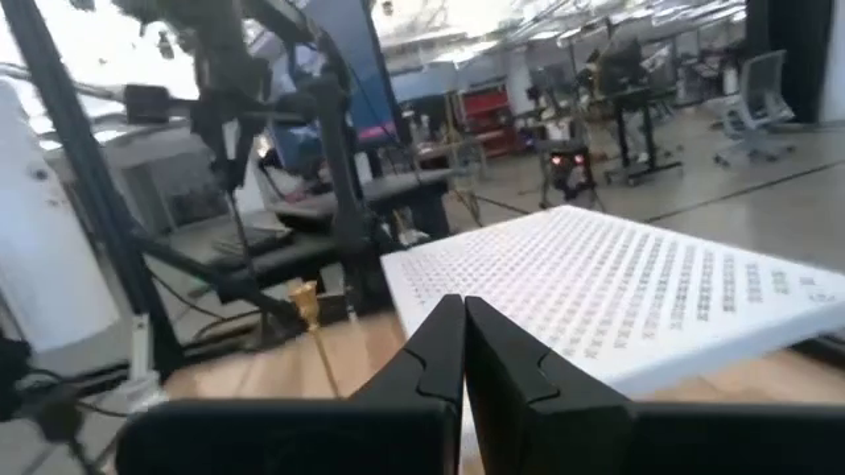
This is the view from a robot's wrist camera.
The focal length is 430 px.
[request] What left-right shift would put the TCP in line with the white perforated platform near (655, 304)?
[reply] right: 123 mm
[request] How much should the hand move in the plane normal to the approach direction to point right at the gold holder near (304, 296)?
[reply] left: 128 mm; down: 144 mm
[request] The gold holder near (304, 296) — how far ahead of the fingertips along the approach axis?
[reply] 280 mm
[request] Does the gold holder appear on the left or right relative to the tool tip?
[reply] left
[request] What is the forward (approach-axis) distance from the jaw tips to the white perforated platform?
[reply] 123 mm
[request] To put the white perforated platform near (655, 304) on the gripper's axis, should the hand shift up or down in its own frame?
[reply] down
